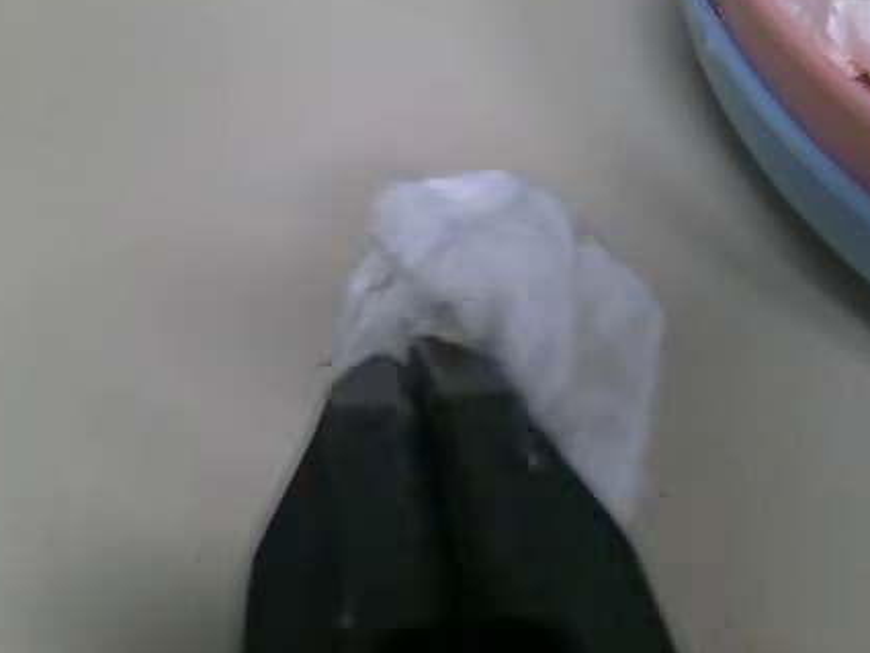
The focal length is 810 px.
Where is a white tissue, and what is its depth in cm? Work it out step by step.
Pixel: (480, 263)
Endpoints: (375, 244), (654, 395)
Size in the image = √((654 − 375)² + (395 − 244)²) = 317 px
Actual size ≈ 3.9 cm
Depth = focal length × actual size ÷ size in the image = 810 × 3.9 ÷ 317 = 10.0 cm
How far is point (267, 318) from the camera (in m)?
0.124
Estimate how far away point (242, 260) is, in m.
0.132
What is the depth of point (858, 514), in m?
0.102
